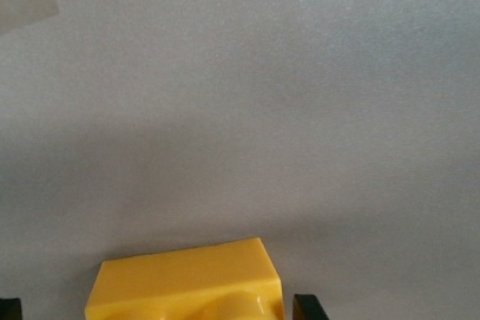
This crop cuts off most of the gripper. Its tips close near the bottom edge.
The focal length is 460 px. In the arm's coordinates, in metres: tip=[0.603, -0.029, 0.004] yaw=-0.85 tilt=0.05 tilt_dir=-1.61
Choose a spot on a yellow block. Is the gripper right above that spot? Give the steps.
Yellow block: at (186, 318)
Spot straight below the gripper: (160, 305)
Offset right in the image: about 0.010 m
Offset up in the image: about 0.006 m (measured parallel to the ground, though from here the point appears below the landing spot)
Image right, in the arm's axes = (cos(yaw), sin(yaw)) = (cos(-0.85), sin(-0.85)) = (0.660, -0.751)
Image up, in the arm's axes = (-sin(yaw), cos(yaw)) = (0.751, 0.660)
Move = offset right * image right + offset up * image up = 0.010 * (0.660, -0.751) + 0.006 * (0.751, 0.660) = (0.011, -0.004) m
New position = tip + move = (0.603, -0.029) + (0.011, -0.004) = (0.614, -0.033) m
Distance to move = sqrt(0.011^2 + (-0.004)^2) = 0.012 m
Lined up (within 0.02 m)? 0.012 < 0.02, so yes
